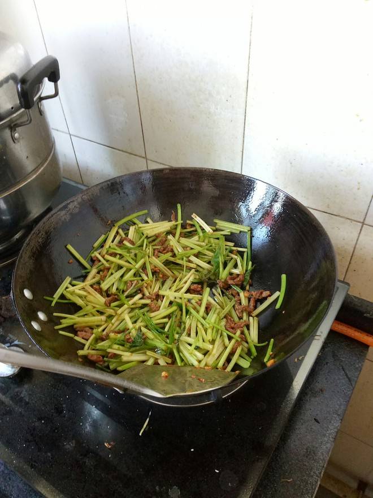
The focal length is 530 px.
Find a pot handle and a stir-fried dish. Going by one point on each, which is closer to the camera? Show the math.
Pot handle: at (37, 79), depth: about 53.3 cm
Stir-fried dish: at (168, 297), depth: about 60.2 cm
Depths: 53.3 < 60.2
Closer to the camera: pot handle
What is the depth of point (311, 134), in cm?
56.2
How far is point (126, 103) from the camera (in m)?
0.692
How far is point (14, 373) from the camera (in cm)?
56.0
